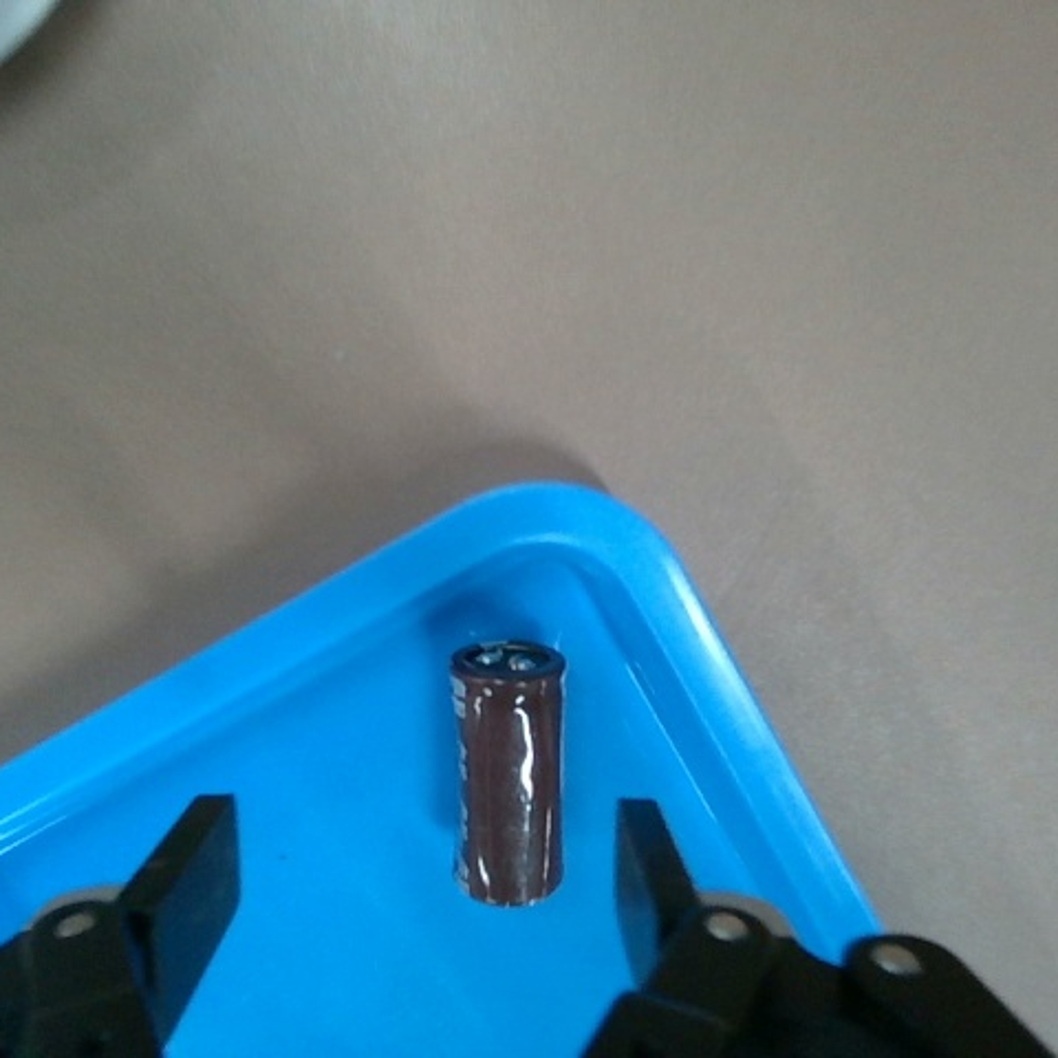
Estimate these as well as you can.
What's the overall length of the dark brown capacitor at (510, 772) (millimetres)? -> 67
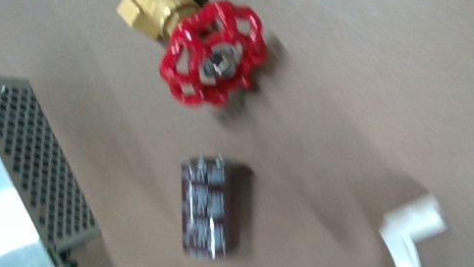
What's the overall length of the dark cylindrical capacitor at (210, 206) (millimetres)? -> 49
